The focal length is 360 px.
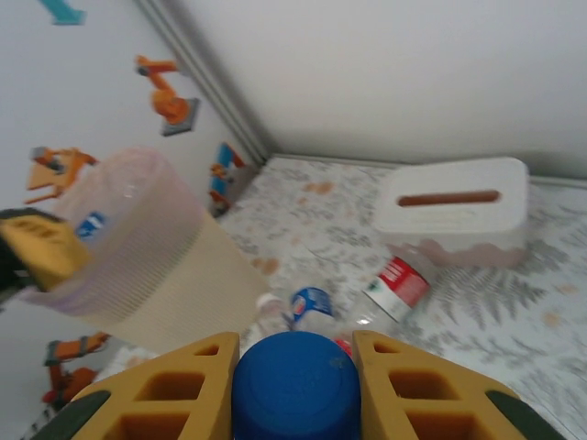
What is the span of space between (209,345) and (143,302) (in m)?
0.429

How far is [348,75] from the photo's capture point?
2.119ft

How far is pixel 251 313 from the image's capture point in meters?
0.610

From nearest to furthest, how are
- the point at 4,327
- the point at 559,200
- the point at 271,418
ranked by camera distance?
the point at 271,418 → the point at 559,200 → the point at 4,327

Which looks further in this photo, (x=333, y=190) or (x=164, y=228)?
(x=333, y=190)

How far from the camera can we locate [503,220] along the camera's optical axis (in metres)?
0.422

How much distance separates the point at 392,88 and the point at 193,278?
17.56 inches

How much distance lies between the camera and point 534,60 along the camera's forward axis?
1.473 feet

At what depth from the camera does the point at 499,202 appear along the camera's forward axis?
441 mm

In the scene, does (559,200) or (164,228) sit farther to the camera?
(559,200)

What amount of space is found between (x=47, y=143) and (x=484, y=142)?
0.772 metres

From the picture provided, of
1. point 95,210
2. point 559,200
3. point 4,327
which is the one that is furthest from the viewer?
point 4,327

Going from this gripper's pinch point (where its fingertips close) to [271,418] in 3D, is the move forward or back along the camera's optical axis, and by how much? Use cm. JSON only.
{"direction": "back", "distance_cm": 2.5}

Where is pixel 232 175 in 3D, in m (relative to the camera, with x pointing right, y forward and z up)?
(-0.164, 0.956, 0.115)

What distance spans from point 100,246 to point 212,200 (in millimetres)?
534

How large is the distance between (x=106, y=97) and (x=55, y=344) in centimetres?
51.3

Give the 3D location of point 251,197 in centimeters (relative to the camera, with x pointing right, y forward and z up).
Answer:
(-10.3, 87.3, 5.2)

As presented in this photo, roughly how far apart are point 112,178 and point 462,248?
21.78 inches

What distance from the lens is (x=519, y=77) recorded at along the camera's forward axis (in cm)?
47.4

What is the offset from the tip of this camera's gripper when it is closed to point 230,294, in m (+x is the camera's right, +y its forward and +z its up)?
(-0.100, 0.471, -0.084)

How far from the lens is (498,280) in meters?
0.468

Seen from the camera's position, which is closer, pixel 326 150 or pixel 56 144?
pixel 56 144

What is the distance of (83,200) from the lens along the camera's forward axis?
595 millimetres

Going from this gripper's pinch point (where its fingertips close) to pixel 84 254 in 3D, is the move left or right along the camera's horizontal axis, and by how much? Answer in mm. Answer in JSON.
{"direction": "left", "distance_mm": 145}

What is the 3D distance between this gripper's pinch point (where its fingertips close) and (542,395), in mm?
407

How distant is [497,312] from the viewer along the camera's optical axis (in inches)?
17.44

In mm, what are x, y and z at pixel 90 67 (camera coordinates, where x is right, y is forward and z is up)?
(-391, 686, 291)
